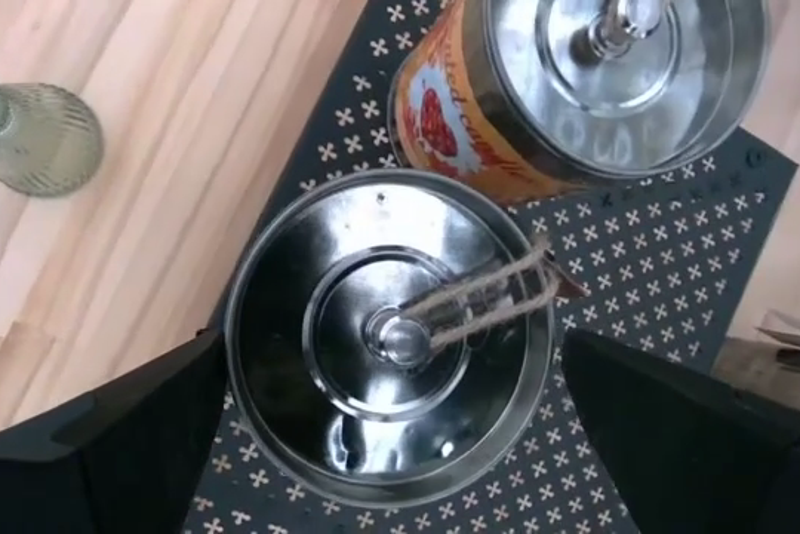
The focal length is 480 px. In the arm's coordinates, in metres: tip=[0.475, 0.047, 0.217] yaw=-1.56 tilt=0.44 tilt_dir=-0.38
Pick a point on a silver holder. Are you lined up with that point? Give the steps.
Silver holder: pixel (390, 334)
Spot straight below the gripper: (402, 355)
Error right in the image: about -0.003 m
Error up in the image: about 0.005 m
Image right, in the arm's axes = (cos(yaw), sin(yaw)) = (cos(-1.56), sin(-1.56)) = (0.011, -1.000)
Image up, in the arm's axes = (-sin(yaw), cos(yaw)) = (1.000, 0.011)
Move = error right * image right + error up * image up = -0.003 * (0.011, -1.000) + 0.005 * (1.000, 0.011) = (0.005, 0.003) m
Target = tip + move = (0.475, 0.047) + (0.005, 0.003) = (0.480, 0.050) m
Distance to move = sqrt(0.005^2 + 0.003^2) = 0.006 m
Lined up (within 0.02 m)? 0.006 < 0.02, so yes
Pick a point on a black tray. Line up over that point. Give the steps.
Black tray: pixel (651, 254)
Spot straight below the gripper: (402, 355)
Error right in the image: about 0.141 m
Error up in the image: about 0.032 m
Image right, in the arm's axes = (cos(yaw), sin(yaw)) = (cos(-1.56), sin(-1.56)) = (0.011, -1.000)
Image up, in the arm's axes = (-sin(yaw), cos(yaw)) = (1.000, 0.011)
Move = error right * image right + error up * image up = 0.141 * (0.011, -1.000) + 0.032 * (1.000, 0.011) = (0.034, -0.141) m
Target = tip + move = (0.475, 0.047) + (0.034, -0.141) = (0.509, -0.094) m
Distance to move = sqrt(0.034^2 + (-0.141)^2) = 0.145 m
Already lined up (within 0.02 m)? 0.145 >= 0.02, so no
